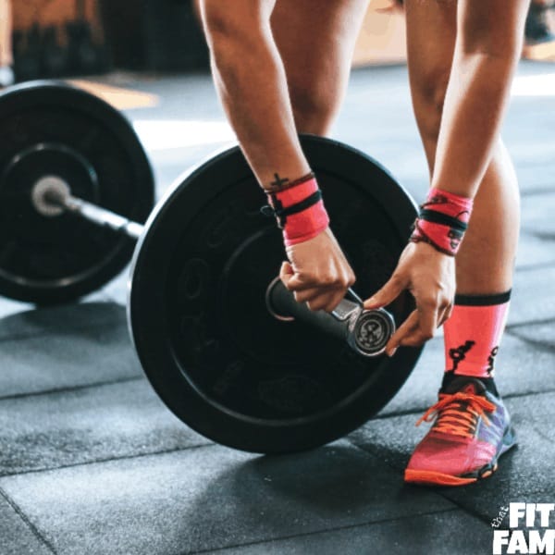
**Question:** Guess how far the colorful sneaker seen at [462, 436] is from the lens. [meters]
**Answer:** 2.50

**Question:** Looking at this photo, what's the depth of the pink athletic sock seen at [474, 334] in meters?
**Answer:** 2.54

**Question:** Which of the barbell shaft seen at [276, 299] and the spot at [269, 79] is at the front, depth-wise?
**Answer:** spot at [269, 79]

